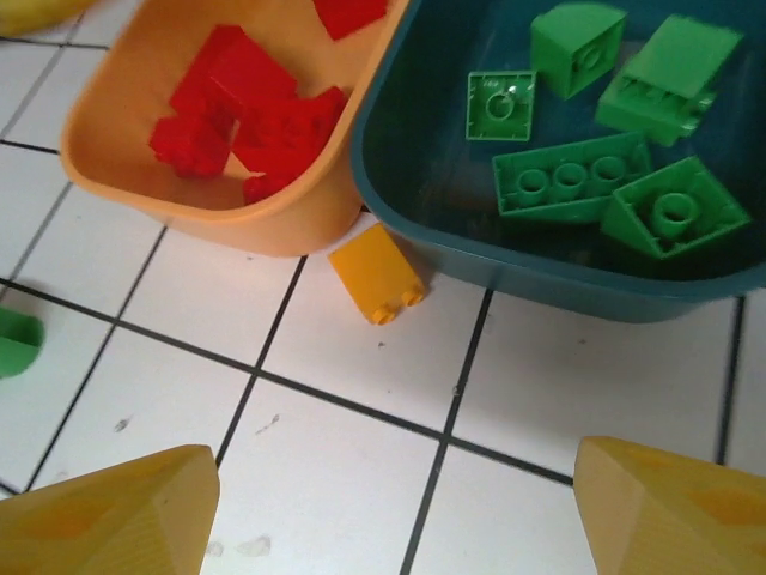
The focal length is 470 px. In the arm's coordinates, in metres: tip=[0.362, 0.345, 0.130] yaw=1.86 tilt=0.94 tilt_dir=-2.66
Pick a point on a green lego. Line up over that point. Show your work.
Green lego: at (18, 342)
Spot straight below the gripper: (463, 493)
Gap right in the picture ≈ -0.242 m
Gap up in the picture ≈ 0.082 m
Picture right, in the arm's axes = (cos(yaw), sin(yaw)) = (cos(1.86), sin(1.86)) = (-0.285, 0.958)
Picture up, in the arm's axes = (-sin(yaw), cos(yaw)) = (-0.958, -0.285)
Move = gap right × picture right + gap up × picture up = -0.242 × (-0.285, 0.958) + 0.082 × (-0.958, -0.285) = (-0.010, -0.255) m
New position = tip + move = (0.362, 0.345) + (-0.010, -0.255) = (0.352, 0.090) m
Length of the move = √((-0.010)² + (-0.255)²) = 0.255 m
Lined up before the move (within 0.02 m)? 0.255 ≥ 0.02, so no
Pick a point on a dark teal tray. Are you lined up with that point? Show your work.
Dark teal tray: at (539, 270)
Spot straight below the gripper: (463, 493)
Gap right in the picture ≈ 0.038 m
Gap up in the picture ≈ 0.062 m
Picture right, in the arm's axes = (cos(yaw), sin(yaw)) = (cos(1.86), sin(1.86)) = (-0.285, 0.958)
Picture up, in the arm's axes = (-sin(yaw), cos(yaw)) = (-0.958, -0.285)
Move = gap right × picture right + gap up × picture up = 0.038 × (-0.285, 0.958) + 0.062 × (-0.958, -0.285) = (-0.070, 0.019) m
New position = tip + move = (0.362, 0.345) + (-0.070, 0.019) = (0.292, 0.364) m
Length of the move = √((-0.070)² + 0.019²) = 0.073 m
Lined up (within 0.02 m)? 0.073 ≥ 0.02, so no
